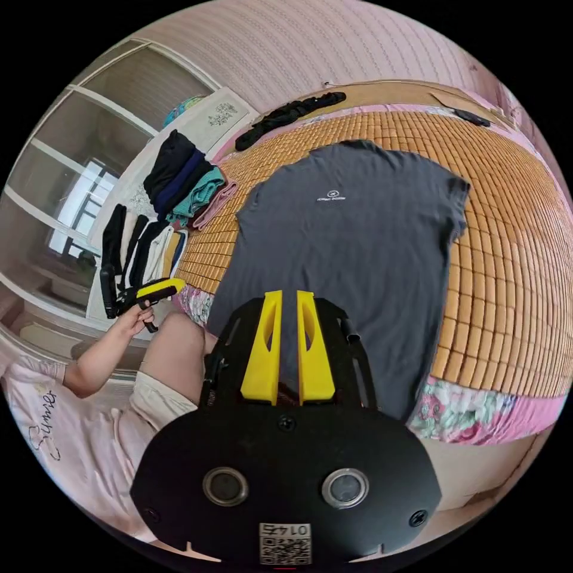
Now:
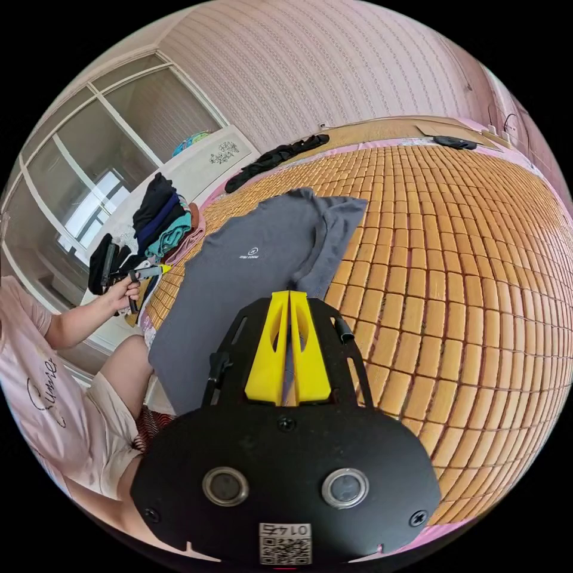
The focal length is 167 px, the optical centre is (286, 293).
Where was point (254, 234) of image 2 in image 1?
[323, 179]
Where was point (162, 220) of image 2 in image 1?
[185, 179]
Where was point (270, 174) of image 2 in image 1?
[293, 128]
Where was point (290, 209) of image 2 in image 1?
[355, 158]
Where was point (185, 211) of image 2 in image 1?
[213, 166]
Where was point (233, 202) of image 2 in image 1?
[259, 156]
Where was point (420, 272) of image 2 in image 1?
[481, 217]
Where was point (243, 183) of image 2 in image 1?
[256, 139]
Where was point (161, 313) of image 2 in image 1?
[212, 275]
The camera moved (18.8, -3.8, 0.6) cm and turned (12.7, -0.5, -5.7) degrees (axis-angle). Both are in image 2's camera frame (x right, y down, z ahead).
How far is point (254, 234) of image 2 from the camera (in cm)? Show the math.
Match in image 1: (323, 179)
Lens distortion: too large to triangulate
Depth by eye ≈ 38.1 cm
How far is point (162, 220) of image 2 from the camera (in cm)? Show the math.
Match in image 1: (185, 179)
Lens distortion: too large to triangulate
Depth by eye ≈ 53.0 cm
